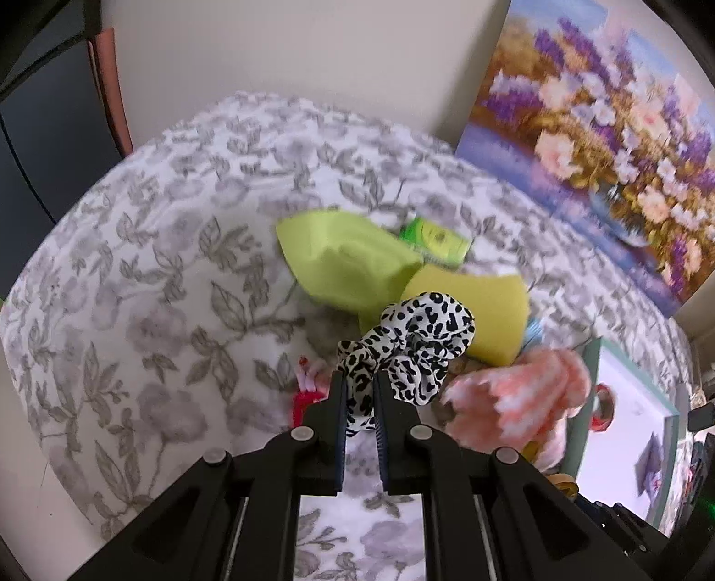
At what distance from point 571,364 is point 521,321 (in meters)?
0.061

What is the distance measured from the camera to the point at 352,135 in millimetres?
402

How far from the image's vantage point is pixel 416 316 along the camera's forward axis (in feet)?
0.476

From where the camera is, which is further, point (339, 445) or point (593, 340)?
point (593, 340)

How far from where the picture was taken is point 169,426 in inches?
6.57

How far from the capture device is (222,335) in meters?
0.214

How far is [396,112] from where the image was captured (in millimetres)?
458

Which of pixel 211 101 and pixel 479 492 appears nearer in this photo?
pixel 479 492

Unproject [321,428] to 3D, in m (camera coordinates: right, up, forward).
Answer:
(-0.011, -0.042, 0.079)

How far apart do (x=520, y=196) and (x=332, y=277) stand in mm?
352

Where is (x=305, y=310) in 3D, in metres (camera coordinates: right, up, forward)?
(-0.044, -0.017, 0.236)

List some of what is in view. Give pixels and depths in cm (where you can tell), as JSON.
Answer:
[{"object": "yellow sponge", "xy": [490, 304], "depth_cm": 18.7}, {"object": "lime green cloth", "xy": [342, 262], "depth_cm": 25.0}, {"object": "green box", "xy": [435, 242], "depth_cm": 26.1}, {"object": "black-and-white leopard scrunchie", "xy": [417, 339], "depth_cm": 14.5}, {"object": "flower painting", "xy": [610, 129]}, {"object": "floral tablecloth", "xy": [151, 291], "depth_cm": 22.4}]

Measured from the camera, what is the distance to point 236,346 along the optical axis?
0.211 m

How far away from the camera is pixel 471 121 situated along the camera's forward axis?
14.28 inches

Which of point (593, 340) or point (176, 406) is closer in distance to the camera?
point (176, 406)

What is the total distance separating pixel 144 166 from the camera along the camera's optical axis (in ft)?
1.078

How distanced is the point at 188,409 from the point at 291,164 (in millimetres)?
311

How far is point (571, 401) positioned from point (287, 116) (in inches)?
21.75
